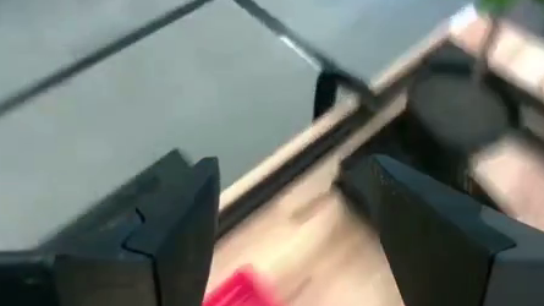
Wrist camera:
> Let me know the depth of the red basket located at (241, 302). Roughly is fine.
About 38 centimeters.
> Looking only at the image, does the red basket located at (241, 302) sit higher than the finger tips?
No.
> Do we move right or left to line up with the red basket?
Left.
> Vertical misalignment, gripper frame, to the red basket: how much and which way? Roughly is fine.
Down 25 centimeters.
